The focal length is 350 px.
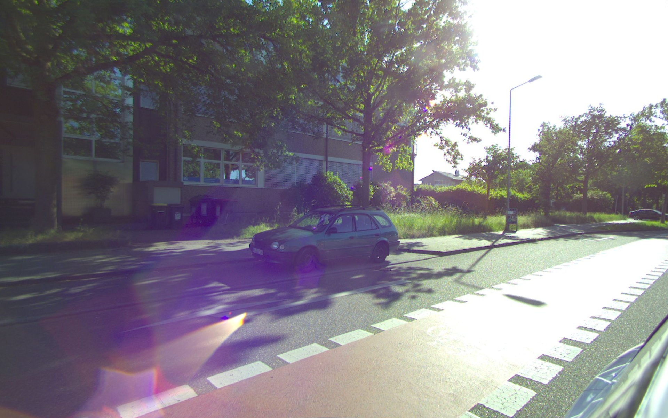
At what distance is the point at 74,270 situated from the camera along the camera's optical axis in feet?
22.1

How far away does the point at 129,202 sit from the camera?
17.0 m

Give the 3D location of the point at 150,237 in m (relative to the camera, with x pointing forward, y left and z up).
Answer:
(11.51, 5.97, -1.03)

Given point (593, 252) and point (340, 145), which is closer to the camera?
point (593, 252)

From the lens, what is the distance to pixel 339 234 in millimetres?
8254

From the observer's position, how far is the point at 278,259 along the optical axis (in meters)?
7.51

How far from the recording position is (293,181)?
23.6 metres

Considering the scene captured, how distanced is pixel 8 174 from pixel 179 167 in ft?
22.6

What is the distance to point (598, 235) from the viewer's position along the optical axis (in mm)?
18494

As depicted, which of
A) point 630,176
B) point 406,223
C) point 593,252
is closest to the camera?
point 593,252

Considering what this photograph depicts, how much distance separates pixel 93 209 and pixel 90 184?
1.01 metres

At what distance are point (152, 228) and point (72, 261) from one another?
7025mm

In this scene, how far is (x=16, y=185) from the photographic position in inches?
590

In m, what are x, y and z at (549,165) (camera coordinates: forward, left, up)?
(31.04, -19.79, 3.43)

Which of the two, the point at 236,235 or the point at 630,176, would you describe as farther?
the point at 630,176

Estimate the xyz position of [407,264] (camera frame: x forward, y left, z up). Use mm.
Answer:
(9239, -2075, -1518)

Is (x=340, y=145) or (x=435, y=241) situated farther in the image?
(x=340, y=145)

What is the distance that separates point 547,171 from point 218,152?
1113 inches

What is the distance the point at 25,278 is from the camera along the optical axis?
239 inches

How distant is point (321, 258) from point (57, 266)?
5.40 meters

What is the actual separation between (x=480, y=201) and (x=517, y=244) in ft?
48.0

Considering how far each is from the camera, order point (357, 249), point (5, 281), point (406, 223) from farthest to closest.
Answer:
point (406, 223), point (357, 249), point (5, 281)

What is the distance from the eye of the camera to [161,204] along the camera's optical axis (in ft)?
47.0
